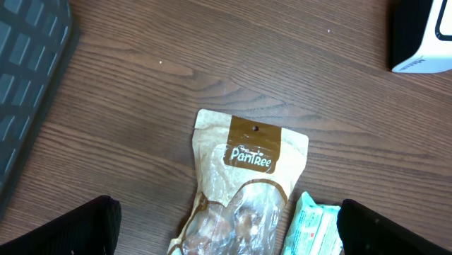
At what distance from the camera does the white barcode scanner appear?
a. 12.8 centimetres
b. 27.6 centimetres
b
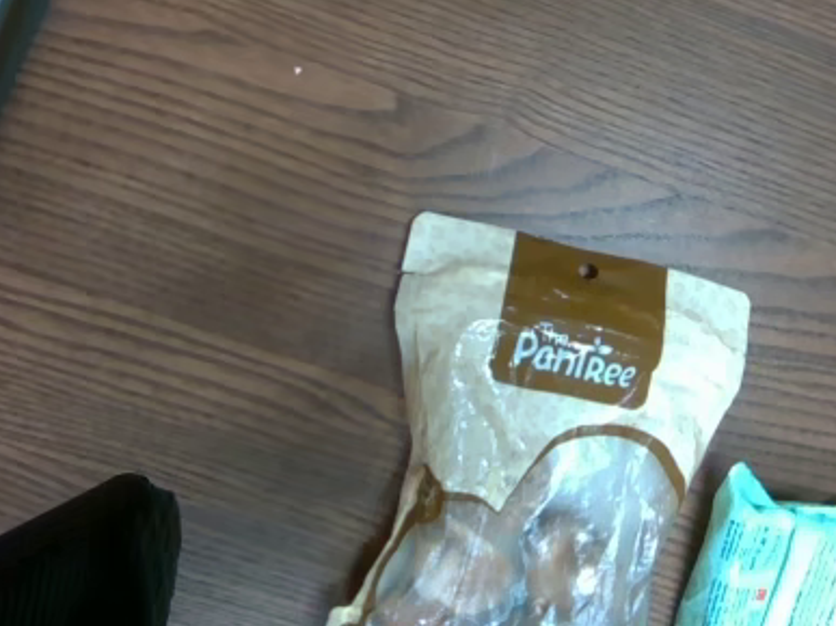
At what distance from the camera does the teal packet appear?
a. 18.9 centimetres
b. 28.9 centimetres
b
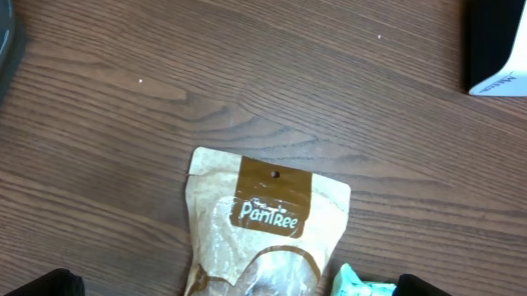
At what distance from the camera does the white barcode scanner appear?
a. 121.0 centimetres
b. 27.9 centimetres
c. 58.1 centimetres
b
